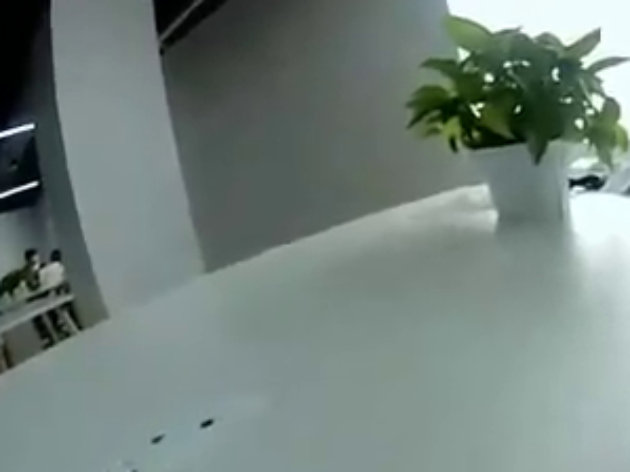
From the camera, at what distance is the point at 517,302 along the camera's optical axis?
12.53 inches

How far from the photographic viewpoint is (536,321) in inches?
10.82

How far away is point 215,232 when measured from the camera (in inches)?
137.86

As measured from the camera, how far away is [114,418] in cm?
28.5

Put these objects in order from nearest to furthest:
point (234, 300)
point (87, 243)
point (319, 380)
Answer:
point (319, 380) → point (234, 300) → point (87, 243)

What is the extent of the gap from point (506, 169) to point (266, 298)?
40.8 cm

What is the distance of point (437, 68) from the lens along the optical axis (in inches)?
25.96

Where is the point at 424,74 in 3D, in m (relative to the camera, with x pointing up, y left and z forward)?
(0.880, -0.542, 2.232)

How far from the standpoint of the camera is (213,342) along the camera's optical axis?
0.406 m

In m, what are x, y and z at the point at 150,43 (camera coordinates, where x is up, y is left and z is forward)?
(1.320, 1.108, 2.648)

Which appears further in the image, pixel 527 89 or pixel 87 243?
pixel 87 243

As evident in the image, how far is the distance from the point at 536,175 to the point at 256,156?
8.542 ft

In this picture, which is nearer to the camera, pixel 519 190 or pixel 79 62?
pixel 519 190

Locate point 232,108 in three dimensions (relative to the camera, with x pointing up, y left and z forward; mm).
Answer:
(935, 605, 3124)

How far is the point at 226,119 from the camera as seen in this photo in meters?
3.179

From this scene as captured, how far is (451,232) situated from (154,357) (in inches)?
18.91

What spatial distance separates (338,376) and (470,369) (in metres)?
0.083

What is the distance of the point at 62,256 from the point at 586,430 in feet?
9.309

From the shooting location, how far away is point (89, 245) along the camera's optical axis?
2211 mm

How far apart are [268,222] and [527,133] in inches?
103.74

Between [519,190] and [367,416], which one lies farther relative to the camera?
[519,190]

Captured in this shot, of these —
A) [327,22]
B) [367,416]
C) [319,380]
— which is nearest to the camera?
[367,416]

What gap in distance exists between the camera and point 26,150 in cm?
403.0
